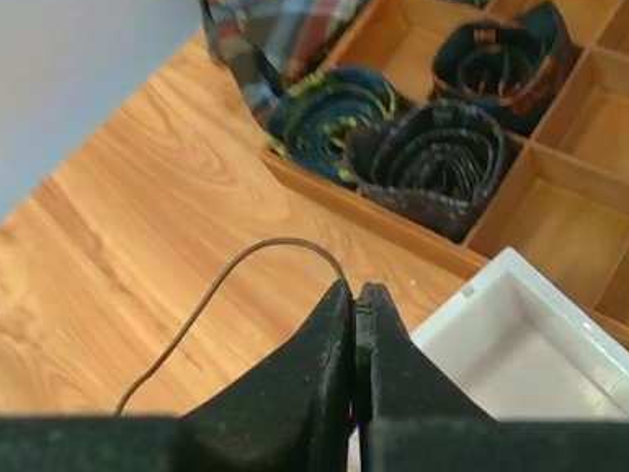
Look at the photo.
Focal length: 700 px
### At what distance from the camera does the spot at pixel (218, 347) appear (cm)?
52.6

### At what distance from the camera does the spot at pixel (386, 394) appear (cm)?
8.7

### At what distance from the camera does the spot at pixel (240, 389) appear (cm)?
9.2

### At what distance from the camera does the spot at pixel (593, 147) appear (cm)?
46.8

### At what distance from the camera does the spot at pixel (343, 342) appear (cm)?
10.9

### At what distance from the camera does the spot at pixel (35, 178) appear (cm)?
73.0

